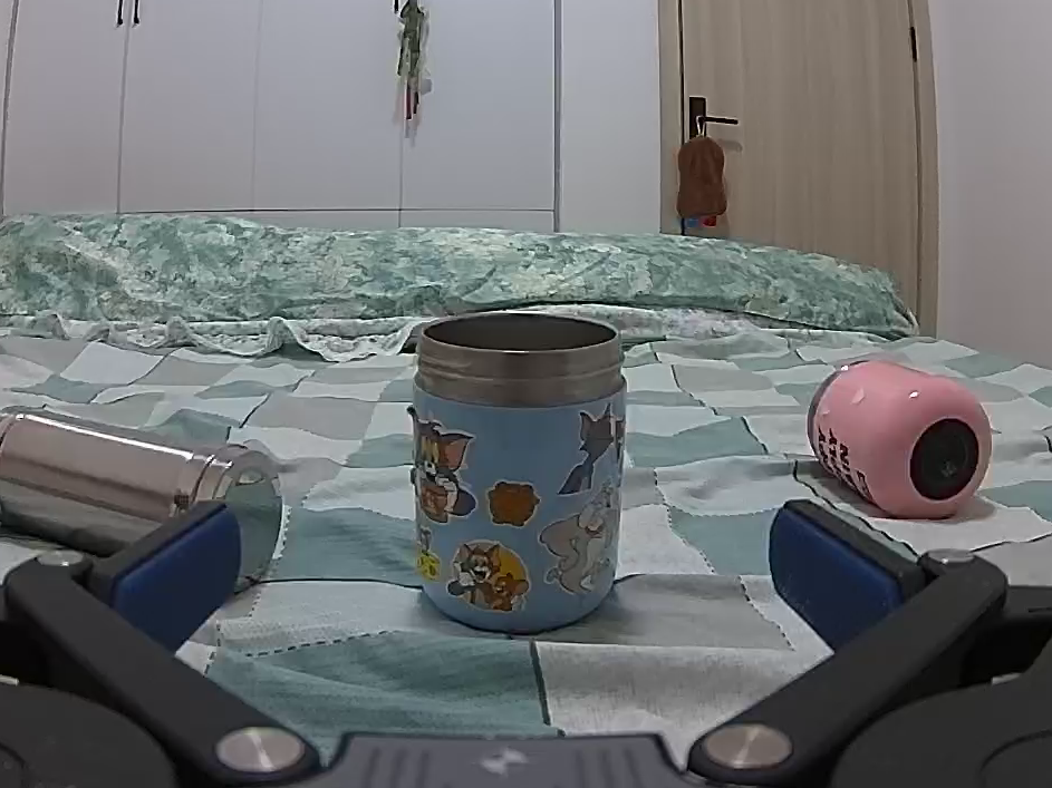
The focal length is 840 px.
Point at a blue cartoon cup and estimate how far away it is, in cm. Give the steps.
Position in the image: (519, 472)
Endpoints: (412, 472), (621, 472)
Size in pixels = 621 − 412 = 209 px
Real size ≈ 7.6 cm
Depth = focal length × real size ÷ size in pixels = 840 × 7.6 ÷ 209 = 30.5 cm
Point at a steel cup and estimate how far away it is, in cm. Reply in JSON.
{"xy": [119, 482], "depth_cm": 31.7}
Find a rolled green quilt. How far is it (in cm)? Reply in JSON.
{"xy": [377, 273], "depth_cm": 117.8}
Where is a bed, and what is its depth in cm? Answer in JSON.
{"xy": [735, 662], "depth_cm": 22.2}
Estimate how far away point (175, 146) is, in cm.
225.2
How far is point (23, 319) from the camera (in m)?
1.036
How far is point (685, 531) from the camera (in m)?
0.402
